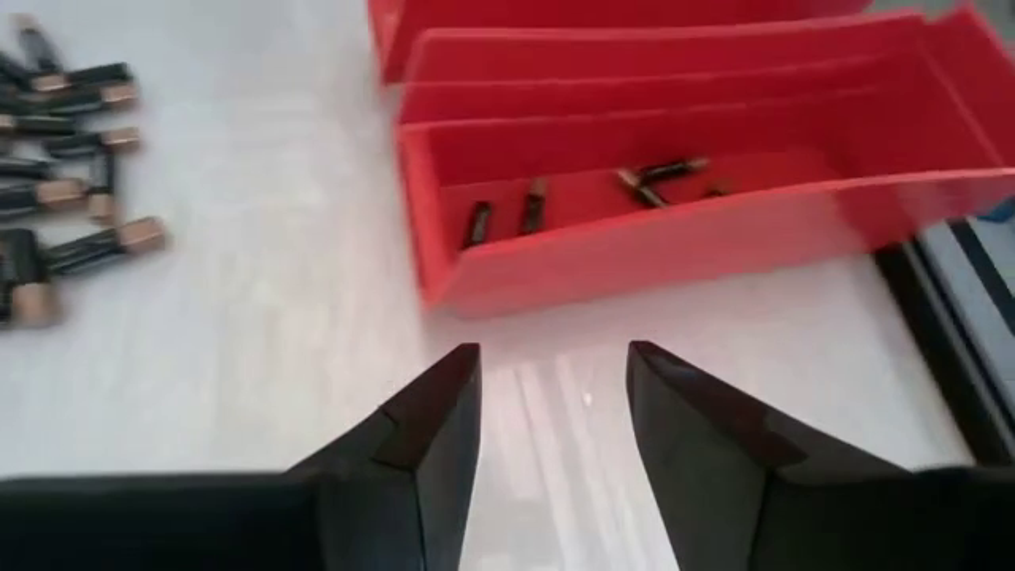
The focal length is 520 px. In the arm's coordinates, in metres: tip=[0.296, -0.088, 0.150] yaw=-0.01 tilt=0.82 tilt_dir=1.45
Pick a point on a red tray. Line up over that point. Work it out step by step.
Red tray: at (847, 119)
Spot straight below the gripper: (488, 459)
Error right in the image ≈ 0.215 m
Error up in the image ≈ 0.198 m
Image right, in the arm's axes = (cos(yaw), sin(yaw)) = (cos(-0.01), sin(-0.01)) = (1.000, -0.010)
Image up, in the arm's axes = (-sin(yaw), cos(yaw)) = (0.010, 1.000)
Move = error right · image right + error up · image up = 0.215 · (1.000, -0.010) + 0.198 · (0.010, 1.000) = (0.217, 0.196) m
Target = tip + move = (0.296, -0.088) + (0.217, 0.196) = (0.513, 0.108) m
Distance to move = √(0.217² + 0.196²) = 0.292 m
Lined up before moving (within 0.02 m)? 0.292 ≥ 0.02, so no
